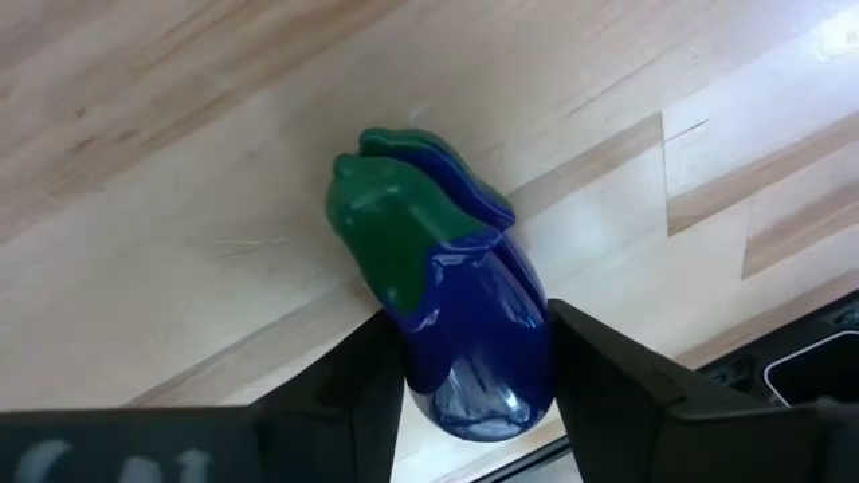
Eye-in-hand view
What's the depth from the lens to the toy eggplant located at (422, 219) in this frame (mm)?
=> 68 mm
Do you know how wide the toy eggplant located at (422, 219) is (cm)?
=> 2.8 cm
